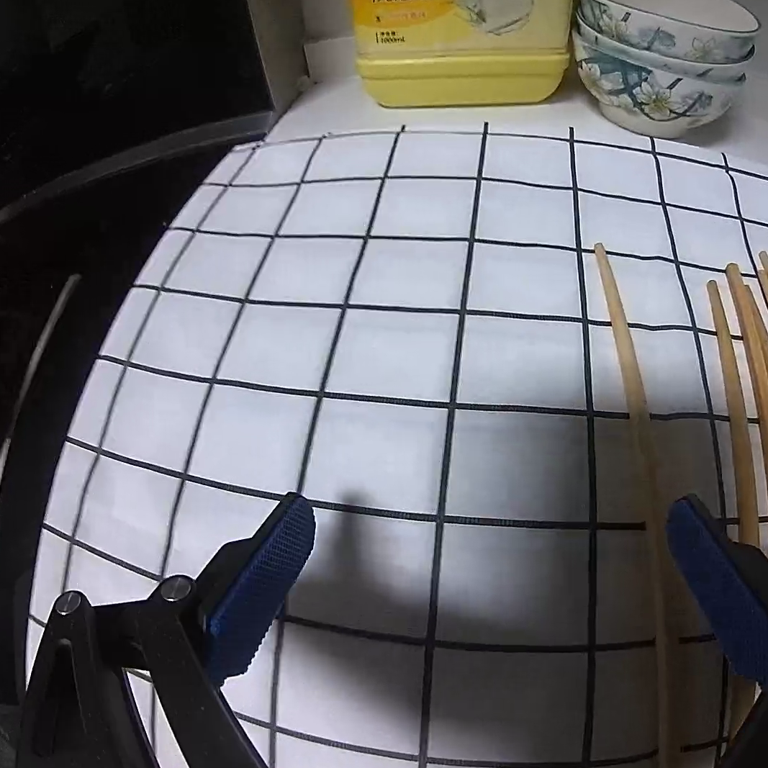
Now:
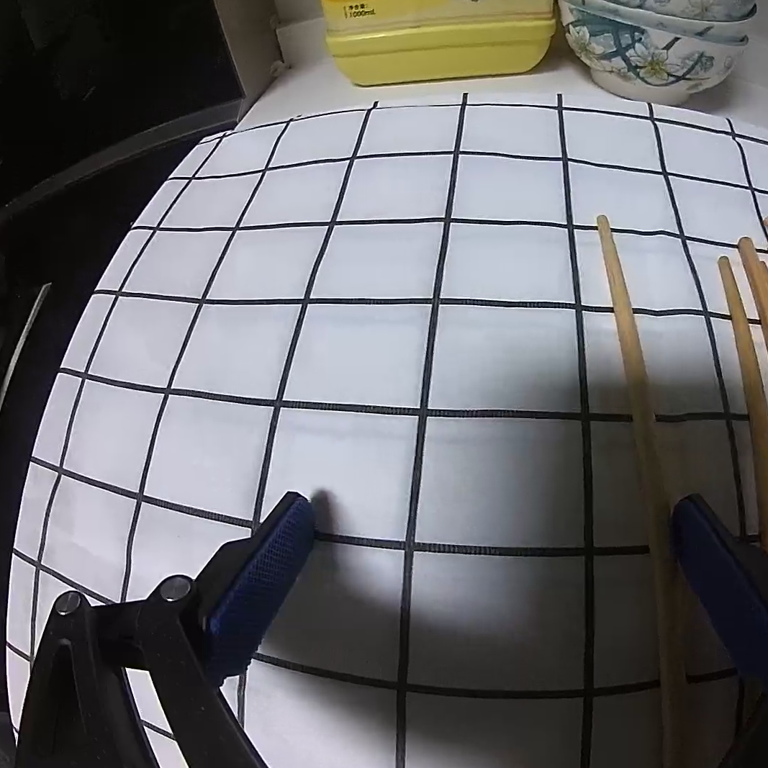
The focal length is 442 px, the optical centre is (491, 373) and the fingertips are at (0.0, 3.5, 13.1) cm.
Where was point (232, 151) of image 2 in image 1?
[267, 162]
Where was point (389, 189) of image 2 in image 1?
[418, 209]
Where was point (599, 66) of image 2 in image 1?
[607, 101]
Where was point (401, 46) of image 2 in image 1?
[427, 73]
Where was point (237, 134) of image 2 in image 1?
[271, 147]
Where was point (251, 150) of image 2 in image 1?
[286, 163]
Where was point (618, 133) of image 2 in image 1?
[623, 166]
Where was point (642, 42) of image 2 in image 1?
[648, 81]
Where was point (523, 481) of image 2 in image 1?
[534, 465]
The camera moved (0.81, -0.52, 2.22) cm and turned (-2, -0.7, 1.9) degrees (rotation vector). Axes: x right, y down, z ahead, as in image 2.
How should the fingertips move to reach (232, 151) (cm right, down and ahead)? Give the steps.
Match in image 1: (267, 162)
Lens distortion: too large to triangulate
Depth by eye ~ 18.6 cm
Right of the camera ~ -14.0 cm
Down from the camera ~ -12.0 cm
Offset = (right, down, depth) - fingertips = (-14.0, -12.0, 18.6) - (0.0, 3.5, 13.1) = (-14.0, -15.5, 5.5) cm
Between the fingers? no
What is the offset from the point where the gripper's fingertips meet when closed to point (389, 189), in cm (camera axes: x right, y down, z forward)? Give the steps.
Match in image 1: (418, 209)
Lens distortion: too large to triangulate
Depth by eye ~ 16.9 cm
Right of the camera ~ -4.2 cm
Down from the camera ~ -7.6 cm
Offset = (right, down, depth) - fingertips = (-4.2, -7.6, 16.9) - (0.0, 3.5, 13.1) = (-4.2, -11.1, 3.8) cm
Between the fingers? no
